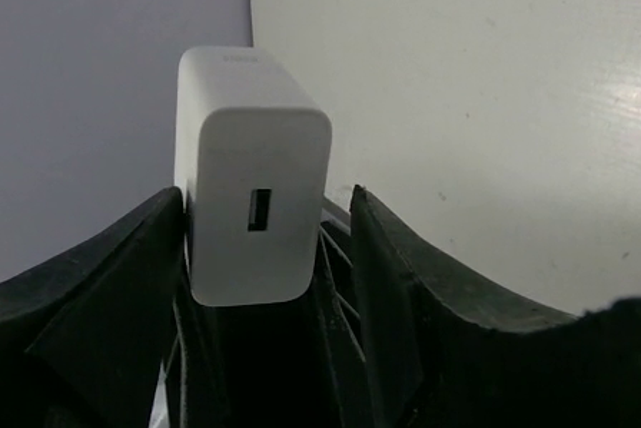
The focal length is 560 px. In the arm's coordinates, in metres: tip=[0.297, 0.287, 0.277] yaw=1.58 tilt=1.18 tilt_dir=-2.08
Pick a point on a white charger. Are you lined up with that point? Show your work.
White charger: pixel (253, 139)
Going straight down, the gripper lands: right of the picture
Error right in the picture ≈ 0.012 m, ignoring height (the point only appears left of the landing spot because of the viewpoint)
Error up in the picture ≈ 0.024 m
Picture right, in the arm's axes = (cos(yaw), sin(yaw)) = (cos(1.58), sin(1.58)) = (-0.009, 1.000)
Picture up, in the arm's axes = (-sin(yaw), cos(yaw)) = (-1.000, -0.009)
Move = error right × picture right + error up × picture up = 0.012 × (-0.009, 1.000) + 0.024 × (-1.000, -0.009) = (-0.024, 0.012) m
New position = tip + move = (0.297, 0.287) + (-0.024, 0.012) = (0.273, 0.299) m
Distance to move = √((-0.024)² + 0.012²) = 0.027 m
Lined up (within 0.02 m)? 0.027 ≥ 0.02, so no
